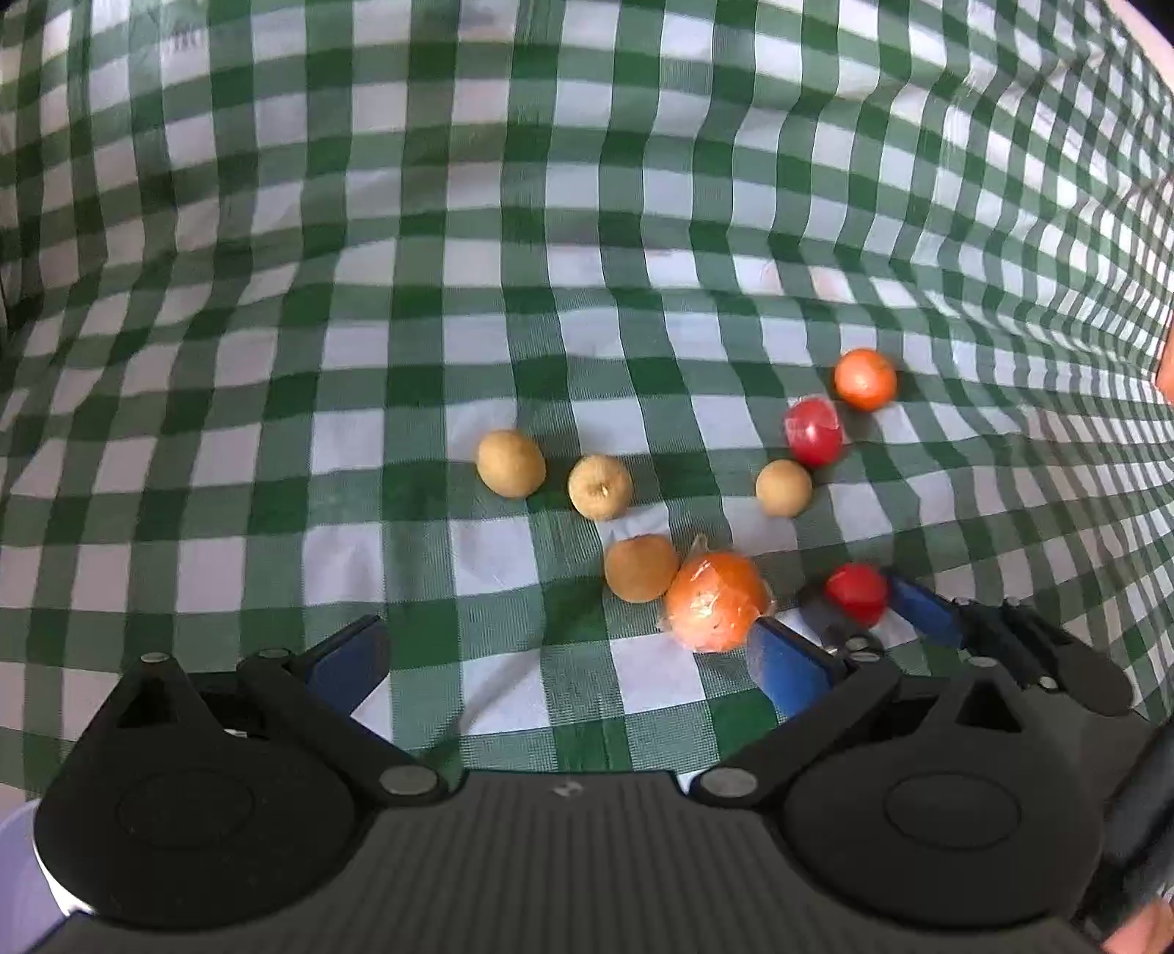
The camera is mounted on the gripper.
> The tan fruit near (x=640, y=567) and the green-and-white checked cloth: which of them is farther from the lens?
the green-and-white checked cloth
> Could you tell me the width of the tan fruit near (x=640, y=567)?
3 cm
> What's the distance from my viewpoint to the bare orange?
26 cm
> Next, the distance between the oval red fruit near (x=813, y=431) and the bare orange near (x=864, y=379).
6 cm
